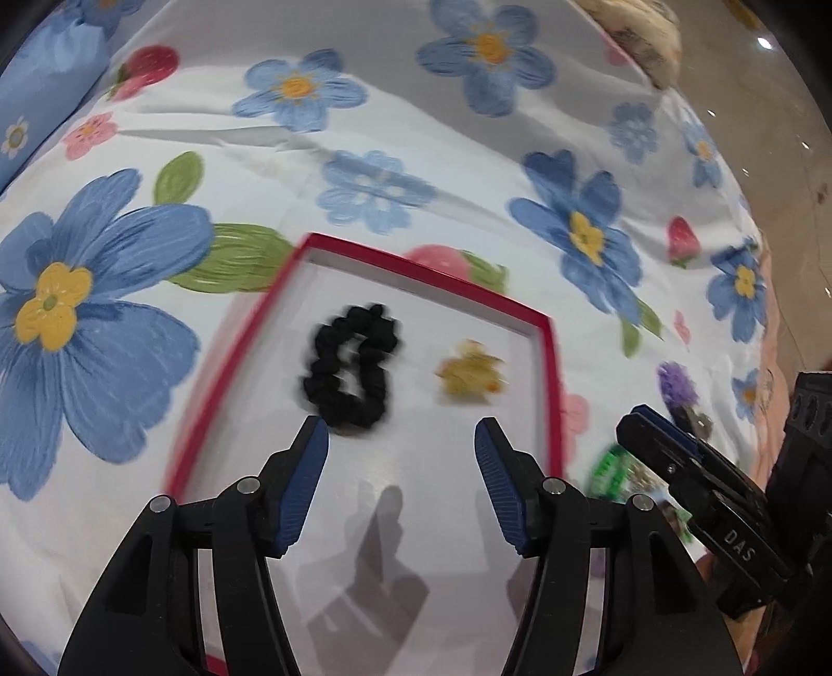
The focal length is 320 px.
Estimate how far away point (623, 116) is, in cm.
30.4
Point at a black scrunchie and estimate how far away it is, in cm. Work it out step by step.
Position in the image: (353, 366)
Edges: (312, 356), (386, 371)
Size in the image = sqrt((386 - 312)^2 + (371 - 356)^2) = 76 px
Physical size: about 4.6 cm
Depth = focal length * physical size / size in the image = 320 * 4.6 / 76 = 19.4 cm
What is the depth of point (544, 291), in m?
0.299
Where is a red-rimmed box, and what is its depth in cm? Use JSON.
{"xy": [549, 375], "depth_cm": 23.0}
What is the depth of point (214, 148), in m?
0.236
